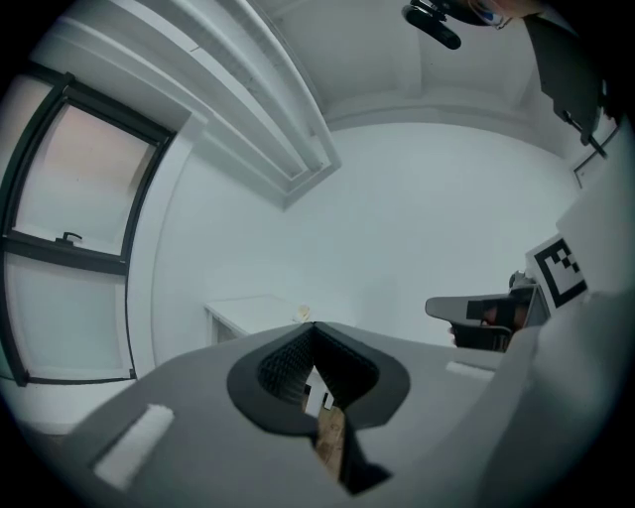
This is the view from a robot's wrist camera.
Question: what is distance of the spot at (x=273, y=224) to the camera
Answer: 129.7 cm

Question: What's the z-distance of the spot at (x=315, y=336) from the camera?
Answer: 9.9 cm

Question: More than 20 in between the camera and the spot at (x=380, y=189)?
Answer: yes

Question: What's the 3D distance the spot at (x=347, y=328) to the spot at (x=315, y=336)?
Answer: 2.4 cm

